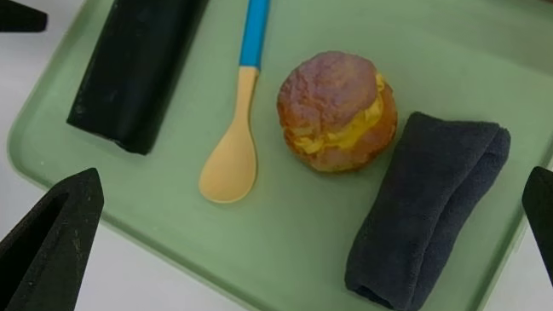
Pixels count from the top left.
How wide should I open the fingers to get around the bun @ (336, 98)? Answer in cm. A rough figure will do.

The bun @ (336, 98): about 7 cm.

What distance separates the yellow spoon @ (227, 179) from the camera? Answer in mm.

Maybe 400 mm.

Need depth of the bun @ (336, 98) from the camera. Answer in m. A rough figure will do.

Roughly 0.33 m from the viewpoint.

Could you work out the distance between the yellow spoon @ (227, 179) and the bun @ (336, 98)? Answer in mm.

Close to 106 mm.

